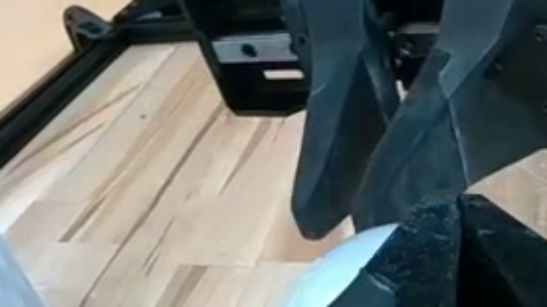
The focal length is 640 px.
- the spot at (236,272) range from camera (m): 0.349
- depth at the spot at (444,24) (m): 0.160
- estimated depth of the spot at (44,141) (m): 0.526
